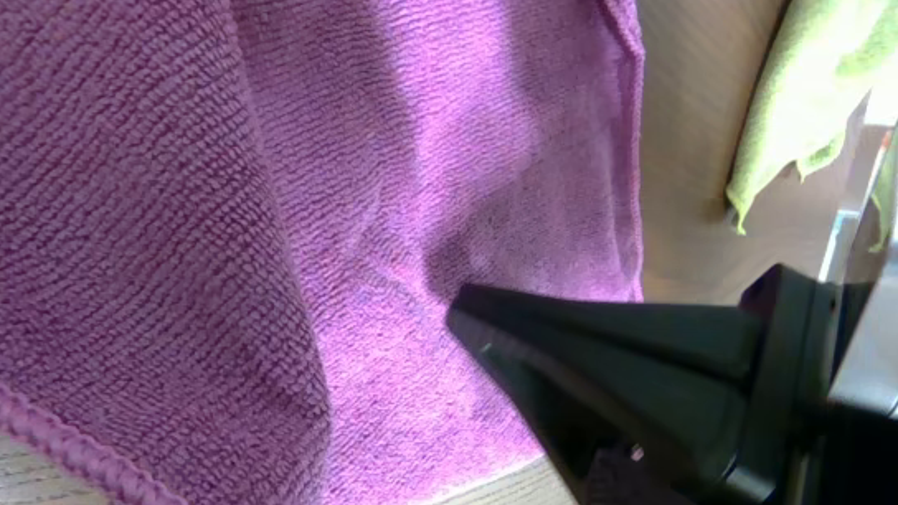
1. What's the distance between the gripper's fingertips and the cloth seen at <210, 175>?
Measured from the fingertips, the cloth seen at <210, 175> is 6.7 cm away.
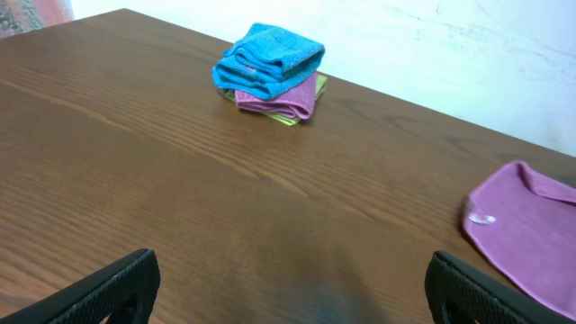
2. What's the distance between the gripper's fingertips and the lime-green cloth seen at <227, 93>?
Measured from the fingertips, the lime-green cloth seen at <227, 93> is 37.3 cm away.
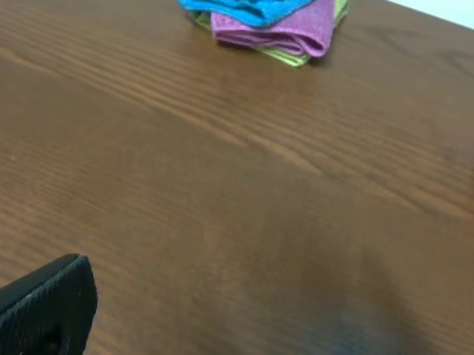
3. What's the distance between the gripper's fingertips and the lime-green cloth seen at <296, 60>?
Measured from the fingertips, the lime-green cloth seen at <296, 60> is 33.9 cm away.
